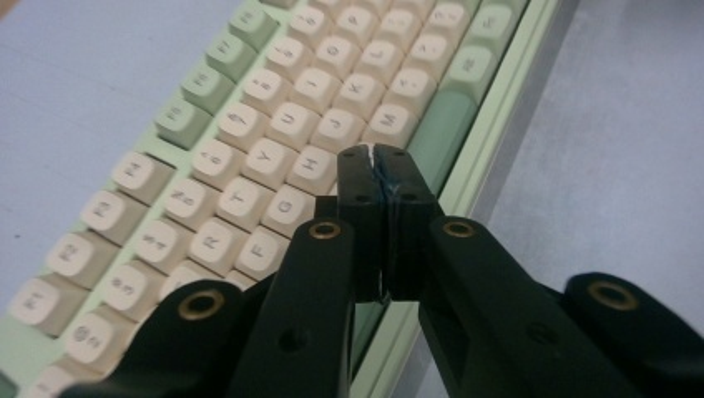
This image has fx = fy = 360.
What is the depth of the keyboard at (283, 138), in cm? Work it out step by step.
Physical size: about 22.1 cm
Endpoints: (57, 241), (551, 18)
Apparent size = sqrt((551 - 57)^2 + (241 - 18)^2) = 542 px
Distance = focal length * physical size / apparent size = 360 * 22.1 / 542 = 14.7 cm
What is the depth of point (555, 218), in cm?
14.1
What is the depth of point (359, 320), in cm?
11.4
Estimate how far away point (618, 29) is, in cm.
16.9
